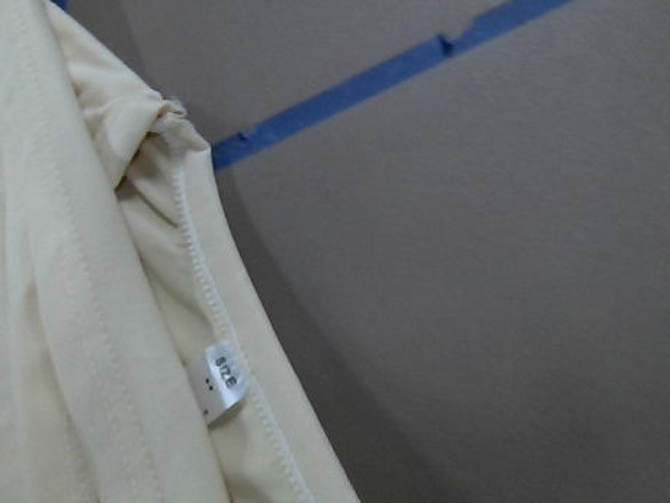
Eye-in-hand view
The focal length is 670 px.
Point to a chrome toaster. No chrome toaster visible
